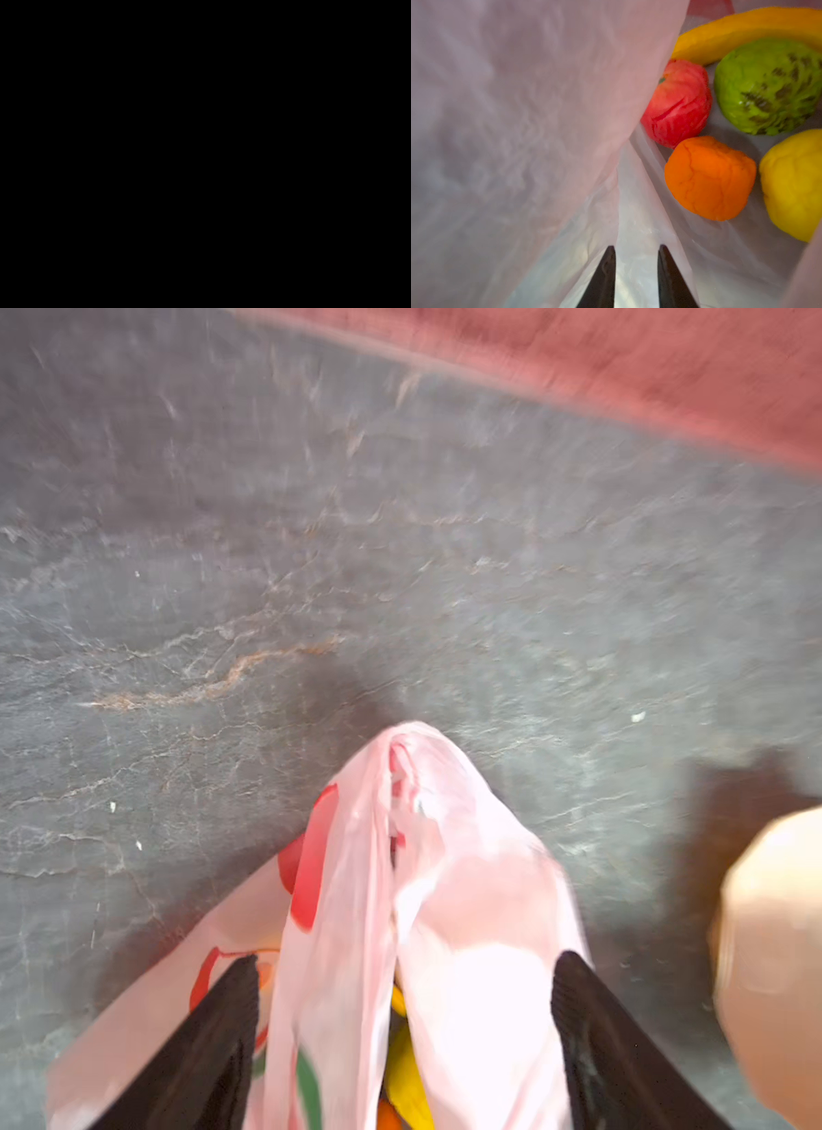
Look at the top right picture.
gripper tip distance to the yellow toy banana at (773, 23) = 7.5 inches.
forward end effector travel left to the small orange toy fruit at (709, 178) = 1.7 inches.
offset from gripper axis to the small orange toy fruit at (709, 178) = 2.1 inches right; 0.6 inches up.
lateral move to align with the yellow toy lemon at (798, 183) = 4.1 inches right.
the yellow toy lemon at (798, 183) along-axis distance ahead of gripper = 1.3 inches.
